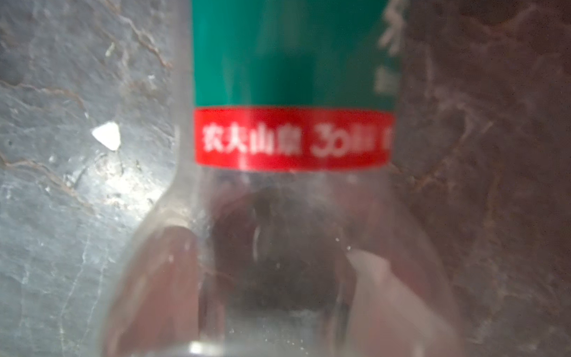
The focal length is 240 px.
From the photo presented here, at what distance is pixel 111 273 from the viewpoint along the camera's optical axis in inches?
3.35

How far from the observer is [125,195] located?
79 mm

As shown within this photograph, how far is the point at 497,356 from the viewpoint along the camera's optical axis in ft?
0.38

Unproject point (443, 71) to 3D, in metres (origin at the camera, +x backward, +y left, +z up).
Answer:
(-0.082, -0.050, 0.032)

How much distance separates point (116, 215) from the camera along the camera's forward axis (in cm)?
8.0

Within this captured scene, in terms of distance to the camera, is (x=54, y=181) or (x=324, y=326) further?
(x=324, y=326)

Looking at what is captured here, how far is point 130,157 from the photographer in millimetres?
76

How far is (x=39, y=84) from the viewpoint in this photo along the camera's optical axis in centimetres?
6.8

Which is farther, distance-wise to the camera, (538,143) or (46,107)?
(538,143)

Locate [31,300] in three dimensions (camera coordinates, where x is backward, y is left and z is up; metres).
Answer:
(-0.083, 0.101, -0.045)

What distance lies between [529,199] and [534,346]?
6.9 centimetres

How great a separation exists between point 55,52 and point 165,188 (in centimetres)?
5.0

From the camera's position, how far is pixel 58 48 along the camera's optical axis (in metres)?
0.07

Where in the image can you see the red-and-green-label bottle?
[291, 140]

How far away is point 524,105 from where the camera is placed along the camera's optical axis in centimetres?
8.8

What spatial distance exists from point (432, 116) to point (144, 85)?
0.10 metres

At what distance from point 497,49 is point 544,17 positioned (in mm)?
15
